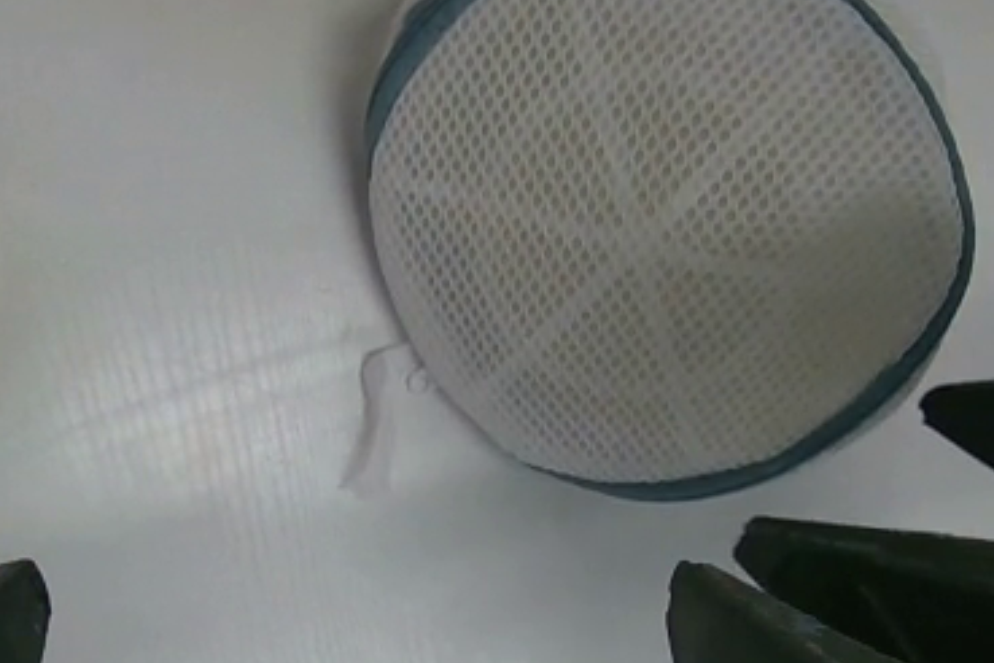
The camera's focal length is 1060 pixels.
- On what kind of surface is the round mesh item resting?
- A smooth, pale surface
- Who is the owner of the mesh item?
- The photo cannot show that.
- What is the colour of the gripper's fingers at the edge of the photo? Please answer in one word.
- Black
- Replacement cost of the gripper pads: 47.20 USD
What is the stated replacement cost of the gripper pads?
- The stated replacement cost of the gripper pads is 47.20 USD.
- How far is it from the fingertips to the laundry bag seen at 669,173 in centimetres? Format: JSON
- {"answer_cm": 18.1}
